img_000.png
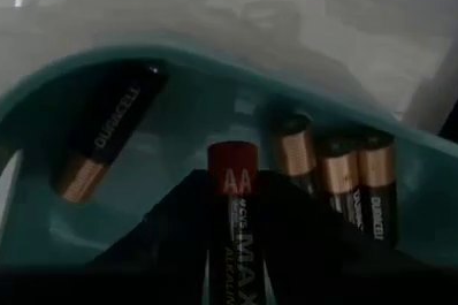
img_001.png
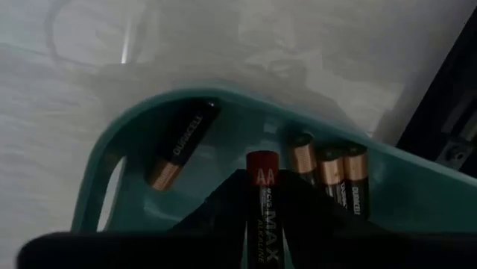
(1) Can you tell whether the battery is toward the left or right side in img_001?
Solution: right
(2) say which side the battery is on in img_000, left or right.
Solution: right
